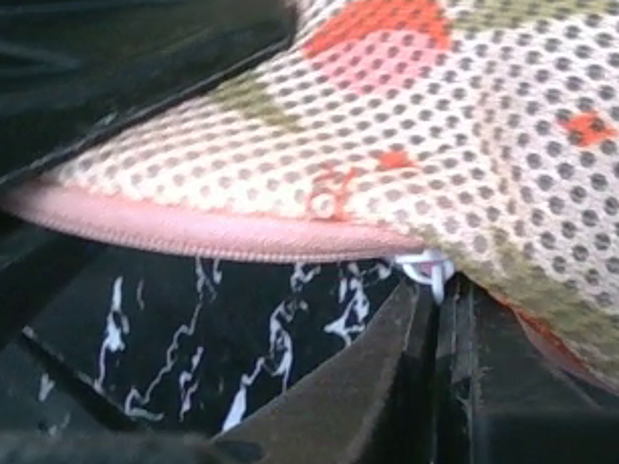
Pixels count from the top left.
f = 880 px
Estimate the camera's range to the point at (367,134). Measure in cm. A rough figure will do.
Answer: 13 centimeters.
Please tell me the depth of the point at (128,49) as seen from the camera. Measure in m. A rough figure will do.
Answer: 0.15 meters.
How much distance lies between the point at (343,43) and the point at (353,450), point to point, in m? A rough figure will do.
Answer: 0.09 meters.
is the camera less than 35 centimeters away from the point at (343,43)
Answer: Yep.
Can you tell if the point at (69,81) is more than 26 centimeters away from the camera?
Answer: Nope.
